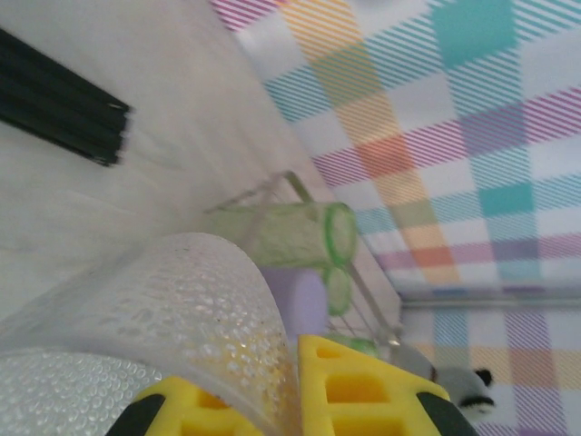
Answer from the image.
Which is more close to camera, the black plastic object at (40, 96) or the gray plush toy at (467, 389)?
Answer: The black plastic object is closest.
